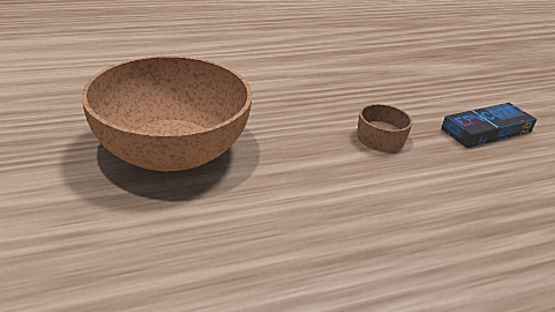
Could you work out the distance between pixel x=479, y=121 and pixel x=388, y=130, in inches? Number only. 3.3
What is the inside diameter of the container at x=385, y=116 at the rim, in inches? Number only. 1.4
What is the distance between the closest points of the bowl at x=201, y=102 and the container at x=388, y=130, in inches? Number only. 3.3
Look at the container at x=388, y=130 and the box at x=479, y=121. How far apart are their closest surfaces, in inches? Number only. 1.4
